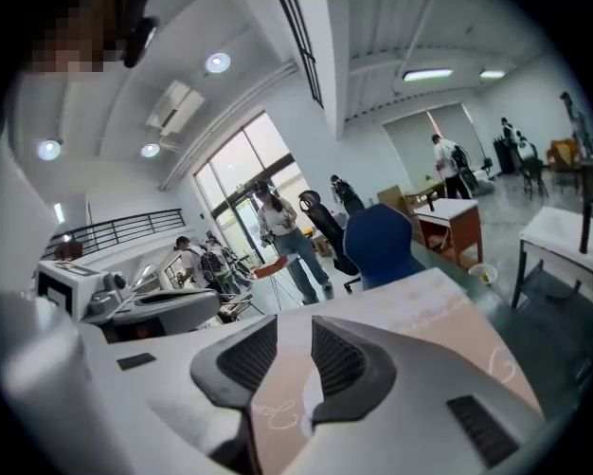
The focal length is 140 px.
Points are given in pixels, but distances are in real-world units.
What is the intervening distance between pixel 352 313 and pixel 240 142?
5.015 m

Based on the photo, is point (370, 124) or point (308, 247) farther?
point (370, 124)

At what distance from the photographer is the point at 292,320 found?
0.432m

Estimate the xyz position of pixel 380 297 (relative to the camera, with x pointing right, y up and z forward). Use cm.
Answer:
(23.3, -16.4, 34.4)

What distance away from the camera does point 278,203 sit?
5.178 feet

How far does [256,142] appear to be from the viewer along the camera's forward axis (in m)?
3.701

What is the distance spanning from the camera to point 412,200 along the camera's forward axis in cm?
260.5

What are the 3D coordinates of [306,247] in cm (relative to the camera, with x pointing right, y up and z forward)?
(11.8, -12.4, 168.3)

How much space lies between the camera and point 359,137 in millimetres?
2863

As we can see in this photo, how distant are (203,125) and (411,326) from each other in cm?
531.8

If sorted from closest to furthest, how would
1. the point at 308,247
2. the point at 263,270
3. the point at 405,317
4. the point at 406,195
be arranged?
the point at 405,317
the point at 263,270
the point at 308,247
the point at 406,195

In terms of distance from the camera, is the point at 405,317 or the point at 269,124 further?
the point at 269,124

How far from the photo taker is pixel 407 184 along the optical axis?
281.1 centimetres

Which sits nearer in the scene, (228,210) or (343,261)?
(343,261)

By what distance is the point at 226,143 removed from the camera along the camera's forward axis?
387.6 cm

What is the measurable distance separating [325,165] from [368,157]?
1053 mm

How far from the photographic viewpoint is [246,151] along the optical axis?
3834 mm

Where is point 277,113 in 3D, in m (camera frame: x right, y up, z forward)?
(-0.511, 3.297, 3.127)

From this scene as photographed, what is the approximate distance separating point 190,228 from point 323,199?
4617 mm

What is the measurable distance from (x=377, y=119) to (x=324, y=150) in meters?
1.543

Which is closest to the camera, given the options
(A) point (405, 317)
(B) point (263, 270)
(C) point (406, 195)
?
(A) point (405, 317)

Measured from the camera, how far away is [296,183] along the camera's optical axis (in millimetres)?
3824

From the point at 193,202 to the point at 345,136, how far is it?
4.928 m
